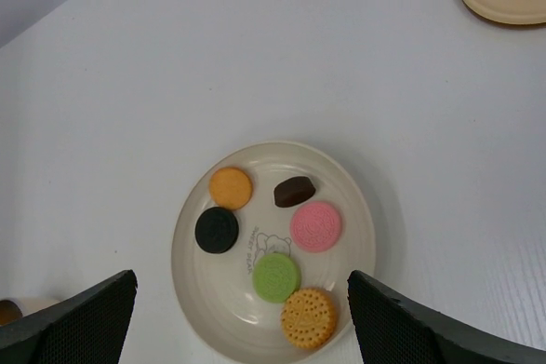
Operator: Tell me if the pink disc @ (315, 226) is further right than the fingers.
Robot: yep
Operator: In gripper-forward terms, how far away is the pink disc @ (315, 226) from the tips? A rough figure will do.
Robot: 12 centimetres
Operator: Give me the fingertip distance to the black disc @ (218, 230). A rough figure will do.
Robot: 21 centimetres
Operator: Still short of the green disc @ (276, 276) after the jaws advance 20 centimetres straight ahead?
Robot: nope
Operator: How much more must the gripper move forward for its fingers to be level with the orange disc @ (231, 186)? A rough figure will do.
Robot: 18 centimetres
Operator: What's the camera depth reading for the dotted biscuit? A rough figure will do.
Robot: 29 centimetres
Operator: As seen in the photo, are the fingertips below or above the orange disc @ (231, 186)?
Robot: below
